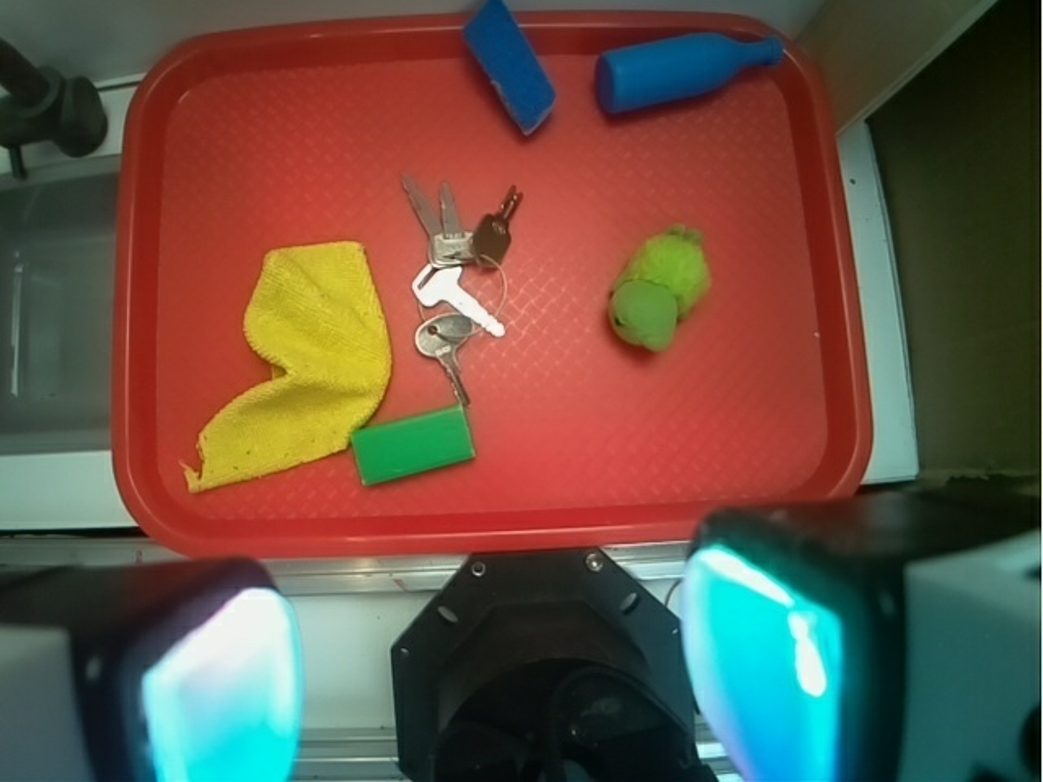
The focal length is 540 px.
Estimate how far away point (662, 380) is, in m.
0.321
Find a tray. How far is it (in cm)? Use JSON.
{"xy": [489, 525], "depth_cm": 30.3}
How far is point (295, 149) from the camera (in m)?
0.331
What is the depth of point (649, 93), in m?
0.315
